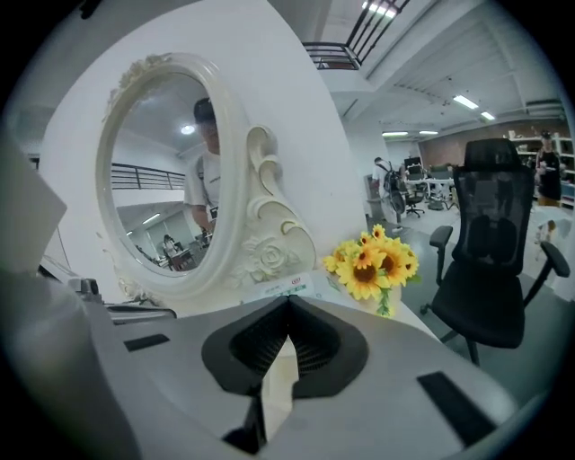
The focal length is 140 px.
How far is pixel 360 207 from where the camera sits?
0.985 ft

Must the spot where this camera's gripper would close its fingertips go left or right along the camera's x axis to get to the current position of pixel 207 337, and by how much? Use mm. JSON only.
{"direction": "left", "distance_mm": 27}

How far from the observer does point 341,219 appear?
297 millimetres

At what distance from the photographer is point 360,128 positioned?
2.65 meters

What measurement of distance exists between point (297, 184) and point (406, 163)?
5.20 meters

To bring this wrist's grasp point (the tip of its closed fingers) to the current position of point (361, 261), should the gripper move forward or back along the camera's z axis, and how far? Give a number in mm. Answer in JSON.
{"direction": "forward", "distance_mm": 85}

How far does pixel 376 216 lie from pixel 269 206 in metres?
3.50

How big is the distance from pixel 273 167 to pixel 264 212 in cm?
8.0

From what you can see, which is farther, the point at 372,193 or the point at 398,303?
the point at 372,193

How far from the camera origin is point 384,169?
2468mm

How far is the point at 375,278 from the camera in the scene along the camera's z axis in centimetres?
18.6

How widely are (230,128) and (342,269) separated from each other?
1.039ft

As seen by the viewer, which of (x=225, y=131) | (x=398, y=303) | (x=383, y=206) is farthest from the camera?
(x=383, y=206)

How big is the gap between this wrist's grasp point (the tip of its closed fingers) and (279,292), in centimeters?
11.2

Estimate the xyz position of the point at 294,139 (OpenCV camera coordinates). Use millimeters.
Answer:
(12, -184, 248)

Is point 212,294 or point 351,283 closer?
point 351,283

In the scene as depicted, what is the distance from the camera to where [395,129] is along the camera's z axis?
2739 millimetres

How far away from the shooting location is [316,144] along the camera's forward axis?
10.16 inches

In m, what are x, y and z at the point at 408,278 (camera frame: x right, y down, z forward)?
(0.215, 0.088, 0.189)

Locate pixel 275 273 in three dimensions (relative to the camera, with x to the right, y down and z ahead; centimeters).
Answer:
(-2.5, 8.4, 25.1)

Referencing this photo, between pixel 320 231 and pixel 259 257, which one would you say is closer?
pixel 259 257

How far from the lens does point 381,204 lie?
2.74 m

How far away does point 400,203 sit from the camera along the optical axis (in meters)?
2.50

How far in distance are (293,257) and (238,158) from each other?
206 millimetres

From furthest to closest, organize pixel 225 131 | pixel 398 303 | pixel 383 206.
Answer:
pixel 383 206
pixel 398 303
pixel 225 131

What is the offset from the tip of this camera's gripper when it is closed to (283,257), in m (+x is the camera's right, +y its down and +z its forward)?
(-0.002, -0.002, 0.138)

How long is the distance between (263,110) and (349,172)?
0.23 m
